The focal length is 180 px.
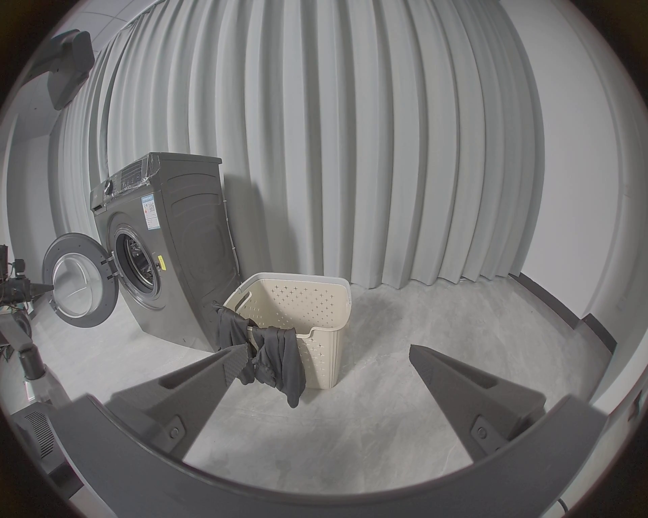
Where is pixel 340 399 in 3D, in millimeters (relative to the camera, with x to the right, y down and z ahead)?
(59, 513, 527)

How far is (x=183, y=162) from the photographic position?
1.580 feet

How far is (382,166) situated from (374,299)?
31.07 inches

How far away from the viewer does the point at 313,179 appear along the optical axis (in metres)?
0.893

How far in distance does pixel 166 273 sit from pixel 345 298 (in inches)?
25.94

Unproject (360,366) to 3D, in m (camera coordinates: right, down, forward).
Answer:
(0.151, 0.453, 0.655)

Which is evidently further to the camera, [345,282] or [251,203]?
[251,203]

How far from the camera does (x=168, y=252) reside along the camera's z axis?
465 millimetres

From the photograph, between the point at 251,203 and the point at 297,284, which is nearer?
the point at 297,284

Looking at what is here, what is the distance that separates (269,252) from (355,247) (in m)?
0.525

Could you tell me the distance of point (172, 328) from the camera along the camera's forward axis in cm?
63.3

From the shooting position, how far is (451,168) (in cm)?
80.8

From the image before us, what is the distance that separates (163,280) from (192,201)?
1.053 ft

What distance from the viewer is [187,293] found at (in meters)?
0.545

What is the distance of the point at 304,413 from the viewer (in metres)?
0.477

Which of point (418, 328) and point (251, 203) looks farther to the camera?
point (251, 203)

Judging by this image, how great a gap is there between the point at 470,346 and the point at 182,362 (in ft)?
4.612

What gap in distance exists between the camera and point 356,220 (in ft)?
3.352

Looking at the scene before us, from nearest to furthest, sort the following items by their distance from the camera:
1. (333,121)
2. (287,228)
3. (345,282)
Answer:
1. (345,282)
2. (333,121)
3. (287,228)

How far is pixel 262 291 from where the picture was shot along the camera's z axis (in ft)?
2.265

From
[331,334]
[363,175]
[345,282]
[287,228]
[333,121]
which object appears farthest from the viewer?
[287,228]

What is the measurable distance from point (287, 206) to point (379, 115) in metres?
0.725

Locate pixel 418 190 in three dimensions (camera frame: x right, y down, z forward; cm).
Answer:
(53.0, -38.4, 88.3)
